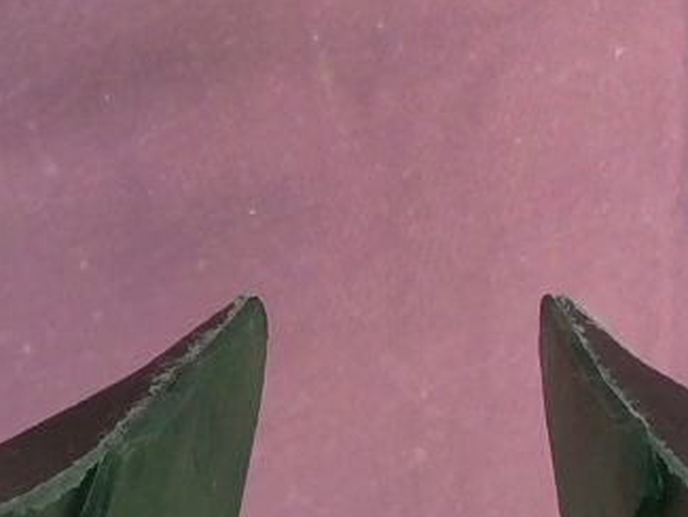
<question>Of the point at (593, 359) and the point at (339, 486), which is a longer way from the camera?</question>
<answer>point at (339, 486)</answer>
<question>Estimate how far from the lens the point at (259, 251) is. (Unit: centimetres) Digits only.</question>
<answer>24.0</answer>
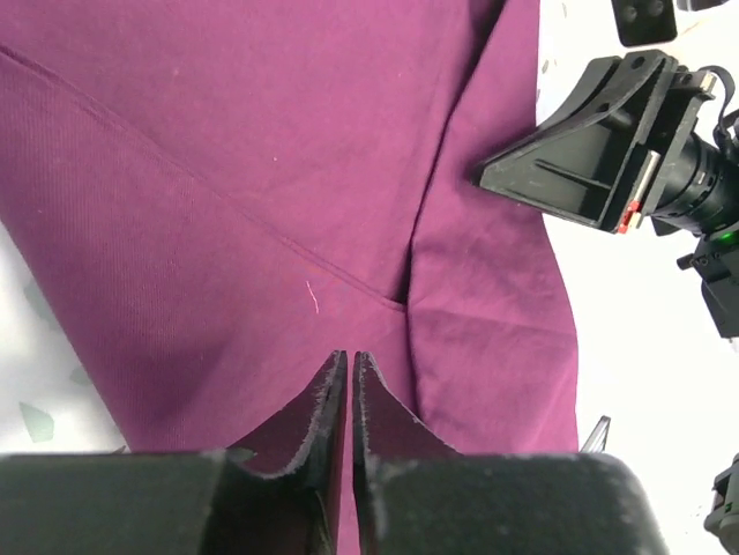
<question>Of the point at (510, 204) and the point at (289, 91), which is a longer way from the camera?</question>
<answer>point at (510, 204)</answer>
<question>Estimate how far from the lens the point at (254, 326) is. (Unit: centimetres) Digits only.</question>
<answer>16.7</answer>
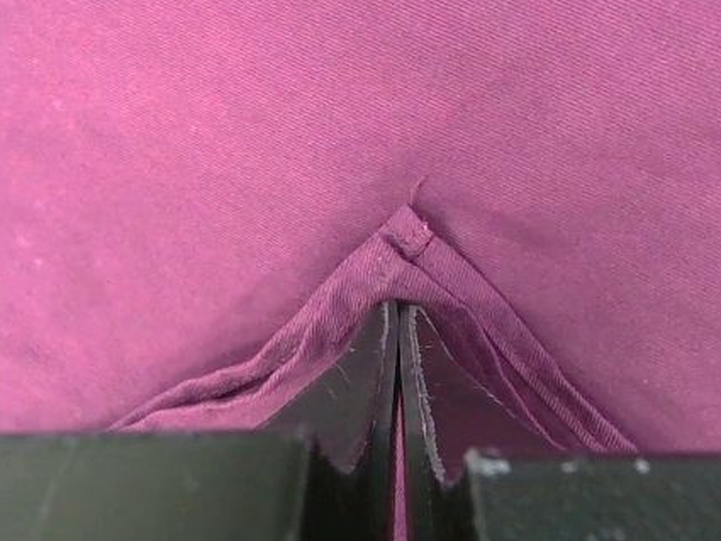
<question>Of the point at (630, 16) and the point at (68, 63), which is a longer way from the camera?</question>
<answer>point at (68, 63)</answer>
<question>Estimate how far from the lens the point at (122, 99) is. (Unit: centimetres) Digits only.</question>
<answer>15.3</answer>
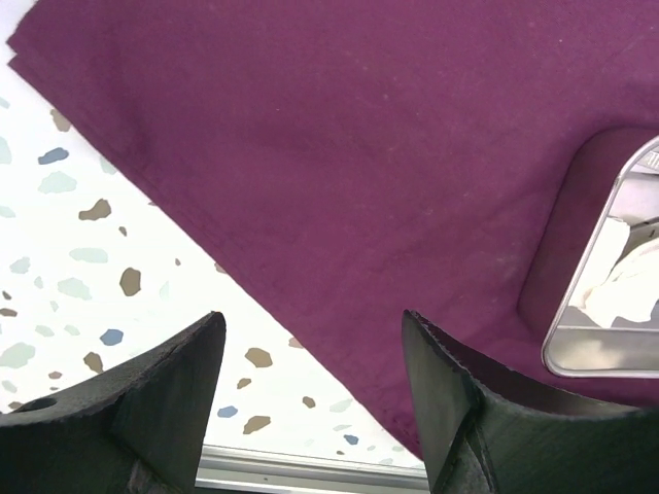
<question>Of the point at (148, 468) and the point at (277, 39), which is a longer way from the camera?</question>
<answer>point at (277, 39)</answer>
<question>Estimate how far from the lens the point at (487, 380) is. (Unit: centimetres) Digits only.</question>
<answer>8.4</answer>
